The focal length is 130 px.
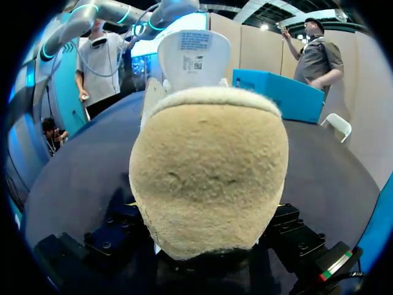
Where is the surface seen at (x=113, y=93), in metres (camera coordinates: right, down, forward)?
(-0.800, -0.506, 0.834)

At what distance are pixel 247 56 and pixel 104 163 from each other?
7.782 ft

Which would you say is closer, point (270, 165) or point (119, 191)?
point (270, 165)

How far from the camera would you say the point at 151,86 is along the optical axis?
9.1cm

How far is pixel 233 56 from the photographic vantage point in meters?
1.658

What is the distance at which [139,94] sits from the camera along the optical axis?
27.06 inches

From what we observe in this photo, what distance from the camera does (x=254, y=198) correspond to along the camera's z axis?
1.97 inches

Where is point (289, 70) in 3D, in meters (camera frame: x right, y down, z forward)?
(1.550, -1.483, 1.673)

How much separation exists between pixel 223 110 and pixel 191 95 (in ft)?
0.048

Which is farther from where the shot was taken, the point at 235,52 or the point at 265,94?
the point at 235,52

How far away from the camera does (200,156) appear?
1.82 inches

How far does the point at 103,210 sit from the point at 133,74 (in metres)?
2.241

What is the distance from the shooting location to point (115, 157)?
190 mm

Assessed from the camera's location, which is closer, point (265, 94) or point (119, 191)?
point (119, 191)

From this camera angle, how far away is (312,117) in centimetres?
36.7

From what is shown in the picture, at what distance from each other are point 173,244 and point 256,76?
18.02 inches

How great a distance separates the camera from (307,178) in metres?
0.156

